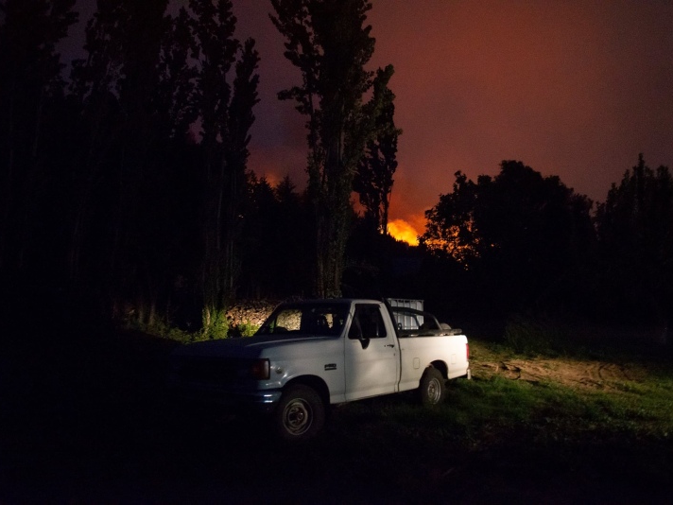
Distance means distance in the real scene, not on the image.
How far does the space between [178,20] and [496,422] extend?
61.3 ft

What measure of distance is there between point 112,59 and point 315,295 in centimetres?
1176

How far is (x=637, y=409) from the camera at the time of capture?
9.53m

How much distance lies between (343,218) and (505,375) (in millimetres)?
5841

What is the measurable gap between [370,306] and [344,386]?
4.39ft

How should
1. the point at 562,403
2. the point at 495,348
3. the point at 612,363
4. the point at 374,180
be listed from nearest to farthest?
1. the point at 562,403
2. the point at 612,363
3. the point at 495,348
4. the point at 374,180

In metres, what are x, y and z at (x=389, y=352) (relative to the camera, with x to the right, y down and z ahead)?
(0.77, 1.43, 8.52)

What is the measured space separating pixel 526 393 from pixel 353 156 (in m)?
7.94

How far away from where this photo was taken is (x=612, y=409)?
9.60 m

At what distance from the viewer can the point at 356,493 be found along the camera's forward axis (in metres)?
5.55

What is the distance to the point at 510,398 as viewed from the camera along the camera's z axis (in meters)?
10.5

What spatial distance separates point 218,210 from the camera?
19.4 m

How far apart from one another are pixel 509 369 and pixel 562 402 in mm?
4177

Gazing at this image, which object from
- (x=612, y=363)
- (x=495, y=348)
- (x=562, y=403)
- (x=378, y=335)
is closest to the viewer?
(x=378, y=335)

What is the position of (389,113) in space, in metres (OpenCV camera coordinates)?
(2.03, -5.29, 22.59)

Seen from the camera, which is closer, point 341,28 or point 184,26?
point 341,28

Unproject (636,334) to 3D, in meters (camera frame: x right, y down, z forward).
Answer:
(13.34, 3.64, 26.18)

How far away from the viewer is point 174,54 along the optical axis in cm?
2245

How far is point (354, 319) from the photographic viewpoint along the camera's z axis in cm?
809

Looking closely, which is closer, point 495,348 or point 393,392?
point 393,392

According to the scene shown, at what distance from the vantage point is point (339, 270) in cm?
1627

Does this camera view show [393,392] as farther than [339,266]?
No

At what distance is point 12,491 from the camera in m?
5.52
